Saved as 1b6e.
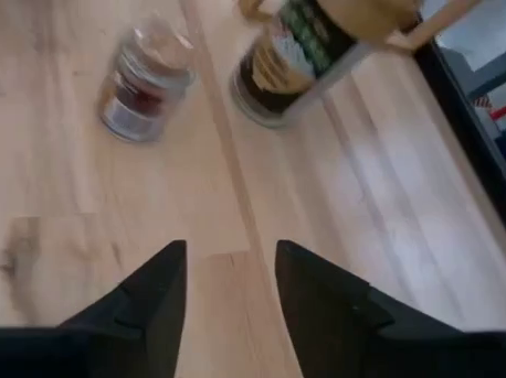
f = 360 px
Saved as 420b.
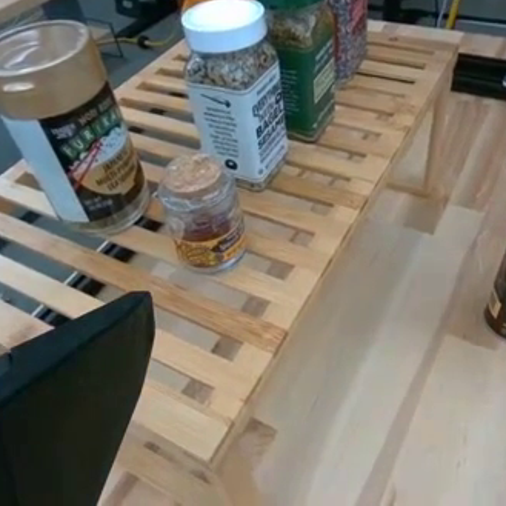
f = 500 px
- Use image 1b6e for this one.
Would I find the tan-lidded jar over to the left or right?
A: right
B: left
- B
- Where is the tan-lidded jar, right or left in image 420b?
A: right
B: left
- B
